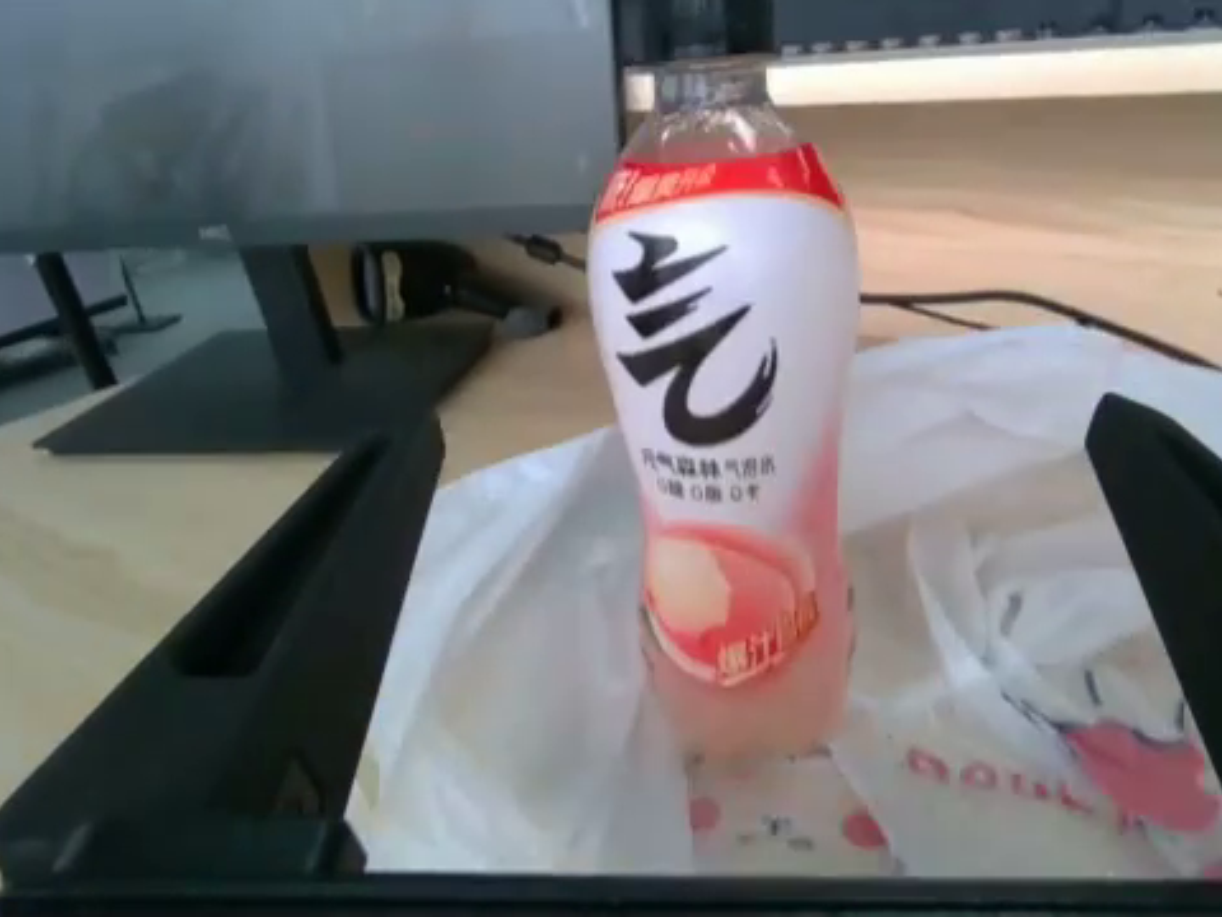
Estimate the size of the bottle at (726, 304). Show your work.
Real size ≈ 18.6 cm
Edges: (696, 62), (783, 752)
Apparent size = √((783 - 696)² + (752 - 62)²) = 695 px
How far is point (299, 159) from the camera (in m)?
0.462
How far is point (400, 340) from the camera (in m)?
0.583
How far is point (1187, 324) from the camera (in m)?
0.468
